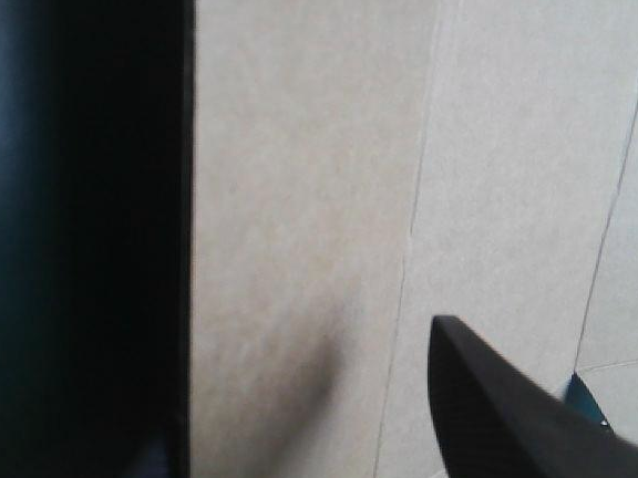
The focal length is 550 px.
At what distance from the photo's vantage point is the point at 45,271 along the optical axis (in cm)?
8.1

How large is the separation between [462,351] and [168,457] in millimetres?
52

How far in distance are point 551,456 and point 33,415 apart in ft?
0.250

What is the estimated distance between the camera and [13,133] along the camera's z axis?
0.239 ft

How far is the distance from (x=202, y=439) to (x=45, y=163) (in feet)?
0.157

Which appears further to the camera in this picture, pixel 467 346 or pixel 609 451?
pixel 467 346

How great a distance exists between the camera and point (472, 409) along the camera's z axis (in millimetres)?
92

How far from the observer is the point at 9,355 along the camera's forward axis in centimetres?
8.3

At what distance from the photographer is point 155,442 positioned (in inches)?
3.02

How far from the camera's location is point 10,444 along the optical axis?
88 mm

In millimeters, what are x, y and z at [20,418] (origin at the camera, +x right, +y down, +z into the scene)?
(-47, 28, 88)

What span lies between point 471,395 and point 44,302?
0.225ft

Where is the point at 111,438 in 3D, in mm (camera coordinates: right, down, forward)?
(-28, 27, 77)

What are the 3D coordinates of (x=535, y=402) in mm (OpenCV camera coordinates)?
(32, 24, 83)

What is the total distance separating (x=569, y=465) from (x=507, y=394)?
0.063 ft

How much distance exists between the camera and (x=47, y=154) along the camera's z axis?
7.6 cm

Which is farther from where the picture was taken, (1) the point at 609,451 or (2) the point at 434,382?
(2) the point at 434,382

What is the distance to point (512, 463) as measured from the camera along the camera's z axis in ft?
0.246

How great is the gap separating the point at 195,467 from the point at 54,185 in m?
0.049

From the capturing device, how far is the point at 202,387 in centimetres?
8.5
